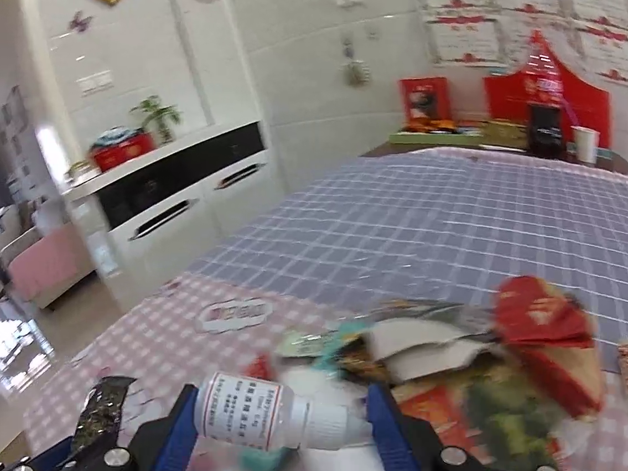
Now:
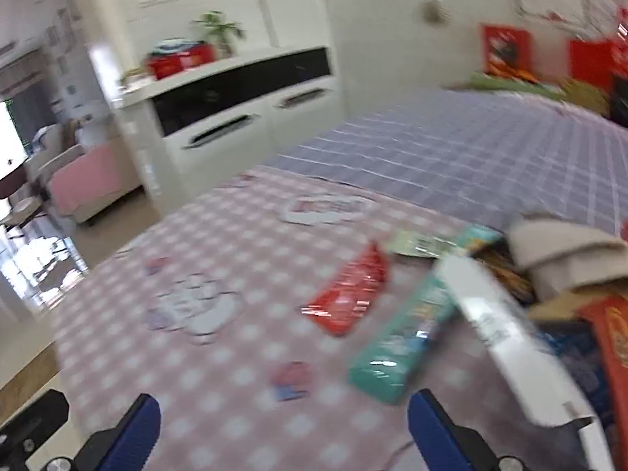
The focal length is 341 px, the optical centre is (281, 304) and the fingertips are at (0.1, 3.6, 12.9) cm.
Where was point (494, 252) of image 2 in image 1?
[360, 346]
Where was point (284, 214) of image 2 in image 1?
[200, 323]
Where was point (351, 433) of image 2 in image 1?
out of view
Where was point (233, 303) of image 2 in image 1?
[160, 407]
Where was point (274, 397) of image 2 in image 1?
out of view
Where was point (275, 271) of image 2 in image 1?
[190, 379]
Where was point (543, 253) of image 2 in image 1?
[387, 351]
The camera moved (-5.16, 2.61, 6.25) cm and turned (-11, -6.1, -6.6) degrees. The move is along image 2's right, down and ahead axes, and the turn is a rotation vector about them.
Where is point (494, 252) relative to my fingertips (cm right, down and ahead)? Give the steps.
In image 1: (360, 346)
Lens distortion: too large to triangulate
Depth by eye ≈ 18.0 cm
Right of the camera ≈ 13.2 cm
Down from the camera ≈ -3.2 cm
Offset = (right, down, depth) - fingertips = (13.2, -3.2, 18.0) - (0.1, 3.6, 12.9) = (13.1, -6.8, 5.1) cm
Is that point where the fingertips would close? no
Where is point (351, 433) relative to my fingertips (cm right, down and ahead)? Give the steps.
In image 1: out of view, so can't triangulate
Depth by eye ≈ 15.4 cm
Right of the camera ≈ 3.4 cm
Down from the camera ≈ 6.2 cm
Offset = (right, down, depth) - fingertips = (3.4, 6.2, 15.4) - (0.1, 3.6, 12.9) = (3.3, 2.6, 2.5) cm
Is that point where the fingertips would close? no
